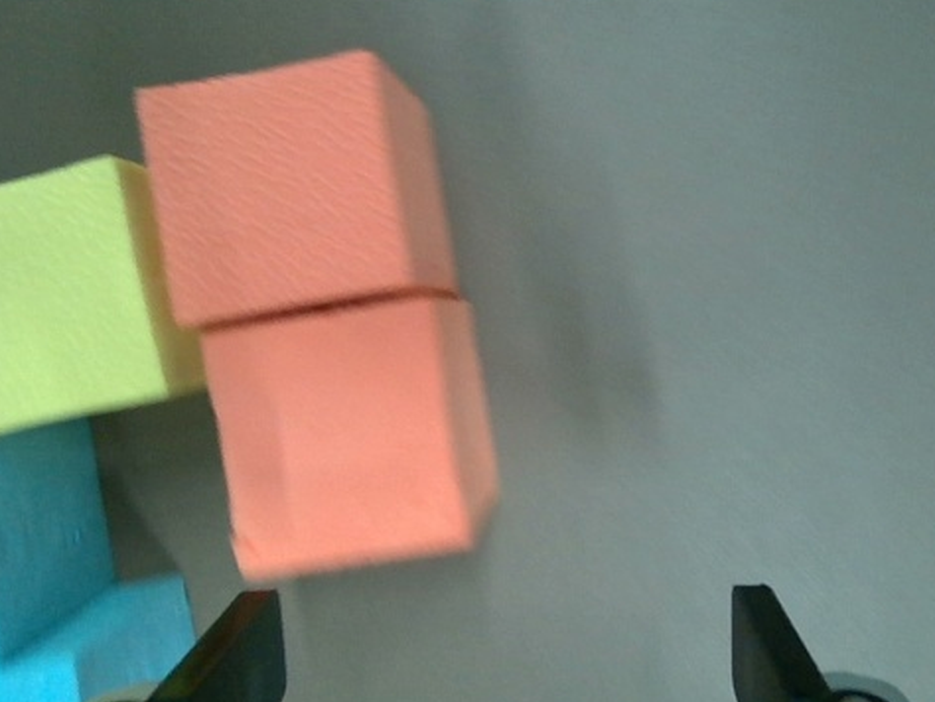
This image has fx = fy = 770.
- If you slide a card upward over the picture from the bottom, which of the orange block @ (292, 174) or the yellow block @ (48, 326) disappears sooner?
A. the yellow block
B. the orange block
- A
- With a barrier placed midway between the yellow block @ (48, 326) and the orange block @ (292, 174), which side of it in the image, right or left, would the arm reach to grab the yellow block @ (48, 326)?
A. left
B. right
- A
- Which is nearer to bumping into the bottom border of the picture: the light blue block @ (16, 549) or the orange block @ (292, 174)?
A. the orange block
B. the light blue block
- B
- In top-left-origin pixel coordinates, is the y of the yellow block @ (48, 326) minus the y of the light blue block @ (16, 549) positive or negative?
A. positive
B. negative
- B
- If the orange block @ (292, 174) is struck on the side facing toward the yellow block @ (48, 326), which way does it get knocked from the camera's view, left or right?
A. right
B. left
- A
